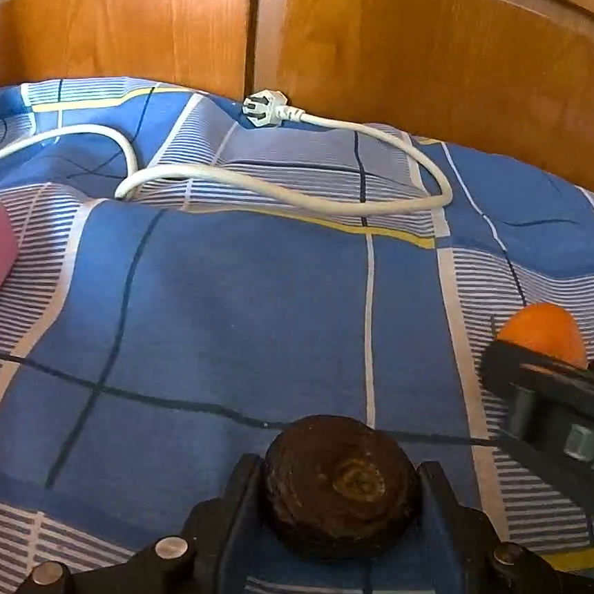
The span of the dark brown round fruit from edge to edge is 1.5 inches.
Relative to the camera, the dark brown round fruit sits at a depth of 3.9 inches.
